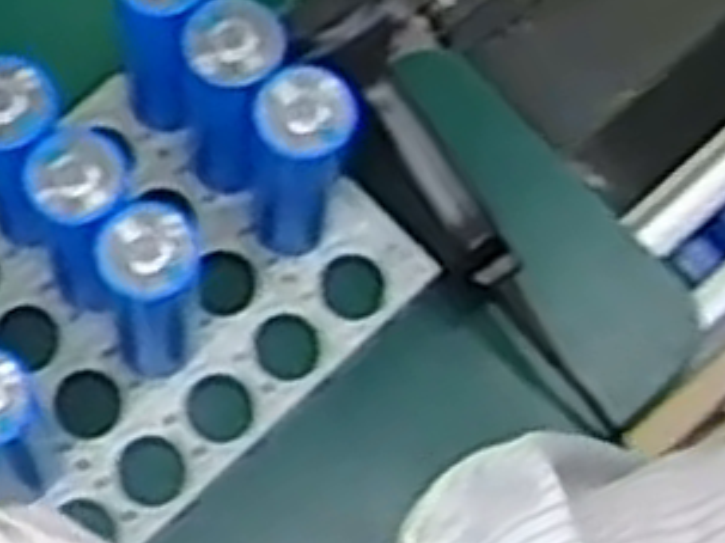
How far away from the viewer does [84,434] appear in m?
0.767

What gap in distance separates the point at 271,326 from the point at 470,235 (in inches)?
4.00

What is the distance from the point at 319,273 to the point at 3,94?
0.190m

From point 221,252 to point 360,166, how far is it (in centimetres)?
7.7

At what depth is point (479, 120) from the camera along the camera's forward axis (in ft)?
2.785

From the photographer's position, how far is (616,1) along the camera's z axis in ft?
4.943

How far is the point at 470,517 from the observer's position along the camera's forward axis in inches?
18.06

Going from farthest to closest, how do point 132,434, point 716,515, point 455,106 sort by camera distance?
point 455,106
point 132,434
point 716,515

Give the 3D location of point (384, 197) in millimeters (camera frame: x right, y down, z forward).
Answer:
(10, -35, 798)

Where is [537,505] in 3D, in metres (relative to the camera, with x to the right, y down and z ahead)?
(0.046, 0.062, 0.448)

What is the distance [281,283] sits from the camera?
2.597 feet

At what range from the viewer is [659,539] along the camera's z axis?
0.476 metres

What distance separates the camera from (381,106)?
0.789m

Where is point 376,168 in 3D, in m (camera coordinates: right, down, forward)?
(0.006, -0.048, 0.796)

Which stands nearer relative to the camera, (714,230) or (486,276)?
(486,276)

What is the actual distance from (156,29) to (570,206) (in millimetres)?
242

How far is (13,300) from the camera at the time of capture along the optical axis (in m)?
0.781

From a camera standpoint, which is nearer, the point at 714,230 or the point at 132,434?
the point at 132,434

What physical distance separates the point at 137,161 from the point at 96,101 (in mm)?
34

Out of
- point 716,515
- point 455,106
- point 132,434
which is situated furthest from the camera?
point 455,106

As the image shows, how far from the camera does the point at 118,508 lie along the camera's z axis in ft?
2.457

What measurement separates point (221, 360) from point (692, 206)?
26.9 centimetres

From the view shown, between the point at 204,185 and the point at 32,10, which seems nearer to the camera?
the point at 204,185
